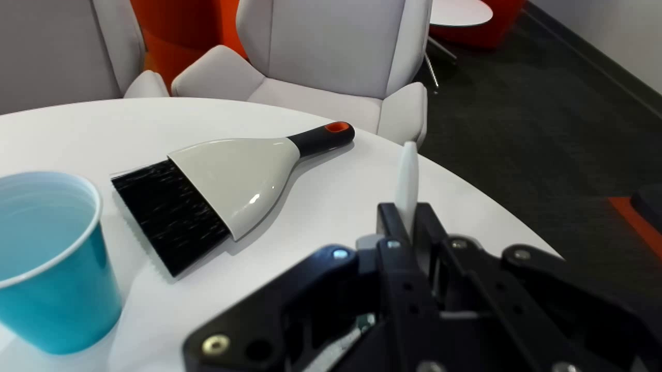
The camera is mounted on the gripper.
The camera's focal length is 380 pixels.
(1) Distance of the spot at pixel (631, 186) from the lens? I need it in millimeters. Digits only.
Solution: 1766
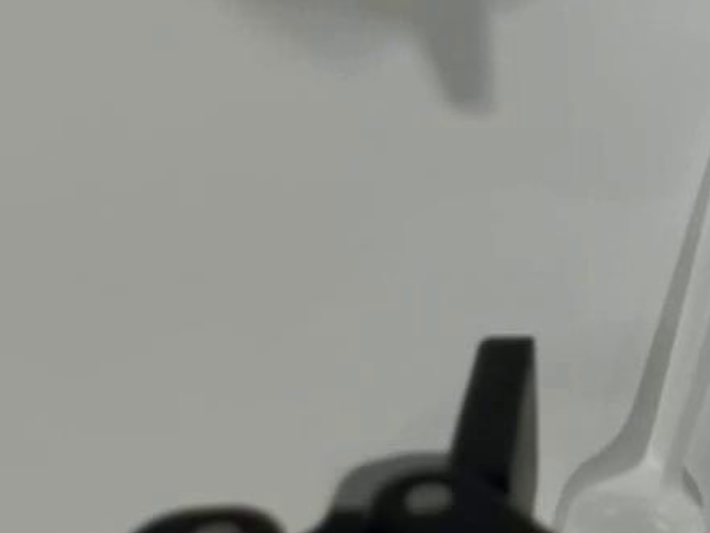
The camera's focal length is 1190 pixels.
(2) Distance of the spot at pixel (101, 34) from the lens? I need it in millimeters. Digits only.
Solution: 236
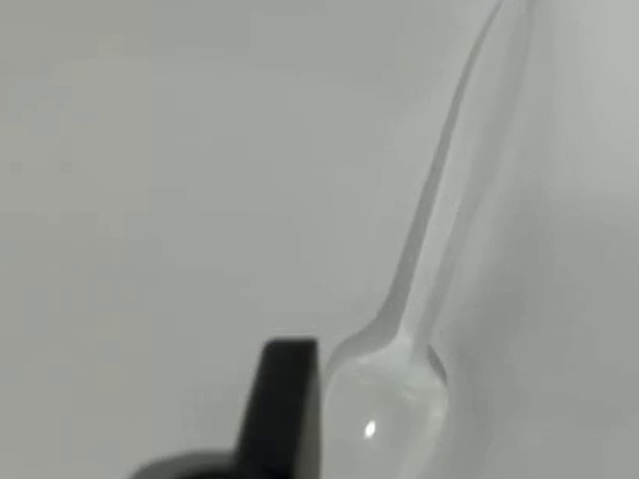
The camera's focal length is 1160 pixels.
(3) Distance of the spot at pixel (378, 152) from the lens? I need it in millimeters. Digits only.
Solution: 261
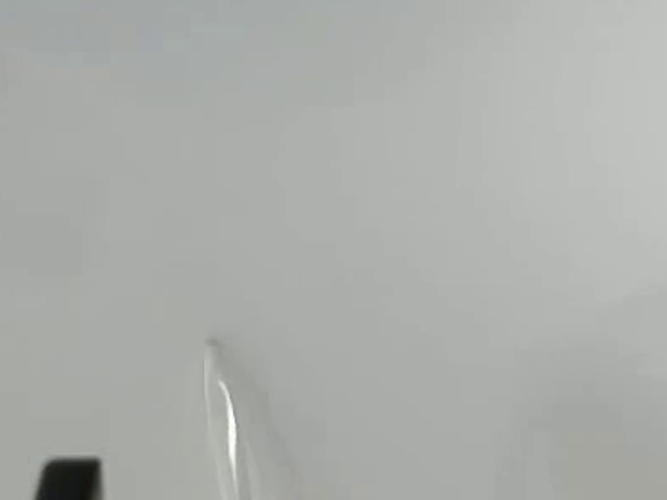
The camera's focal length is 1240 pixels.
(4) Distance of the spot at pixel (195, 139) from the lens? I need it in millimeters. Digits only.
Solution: 339
